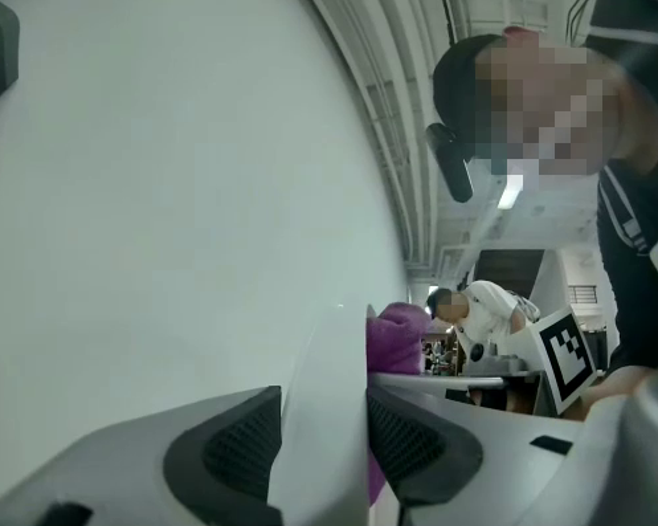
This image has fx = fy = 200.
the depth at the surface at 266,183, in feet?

Around 1.4 feet.

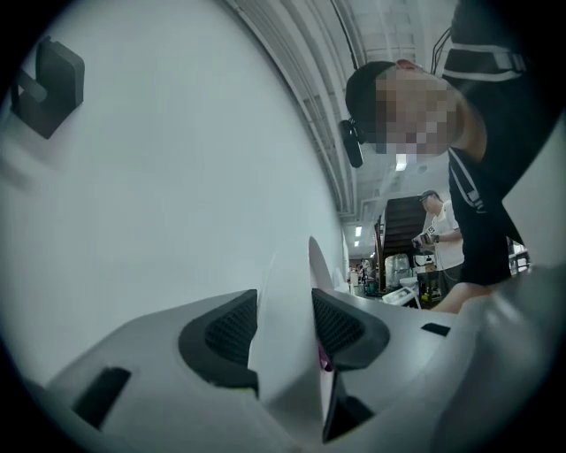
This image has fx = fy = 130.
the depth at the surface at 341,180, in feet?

Around 7.6 feet.

